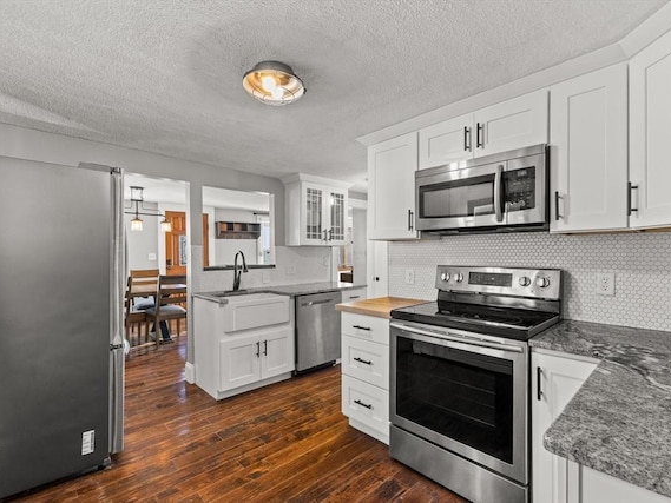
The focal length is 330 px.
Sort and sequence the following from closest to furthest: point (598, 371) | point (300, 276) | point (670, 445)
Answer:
point (670, 445) < point (598, 371) < point (300, 276)

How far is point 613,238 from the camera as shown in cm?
178

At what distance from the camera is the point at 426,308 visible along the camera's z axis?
7.10 feet

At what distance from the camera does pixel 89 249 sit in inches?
75.7

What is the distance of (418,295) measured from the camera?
2.66 meters

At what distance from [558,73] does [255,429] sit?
9.53 ft

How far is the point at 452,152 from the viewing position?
2.13 m

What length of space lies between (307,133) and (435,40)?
1.36m

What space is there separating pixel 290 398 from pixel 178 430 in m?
0.91

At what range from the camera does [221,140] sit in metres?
2.82

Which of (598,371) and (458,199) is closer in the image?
(598,371)

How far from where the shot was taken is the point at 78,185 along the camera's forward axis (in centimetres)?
190

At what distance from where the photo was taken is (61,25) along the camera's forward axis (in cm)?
137

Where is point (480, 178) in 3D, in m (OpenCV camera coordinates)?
(0.85, -0.43, 1.95)

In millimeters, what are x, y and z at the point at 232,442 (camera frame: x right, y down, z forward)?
(-703, 1309, 2287)

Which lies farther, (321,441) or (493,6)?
(321,441)

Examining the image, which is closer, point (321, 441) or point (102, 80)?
point (102, 80)

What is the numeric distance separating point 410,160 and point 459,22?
1037mm

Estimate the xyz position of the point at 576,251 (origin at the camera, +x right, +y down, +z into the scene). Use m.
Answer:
(1.37, 0.00, 1.90)

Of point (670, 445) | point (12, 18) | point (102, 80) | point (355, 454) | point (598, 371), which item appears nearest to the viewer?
point (670, 445)

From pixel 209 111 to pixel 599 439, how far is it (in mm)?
2477

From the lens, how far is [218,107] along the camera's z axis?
219 cm

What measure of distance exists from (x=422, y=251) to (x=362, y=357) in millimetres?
944
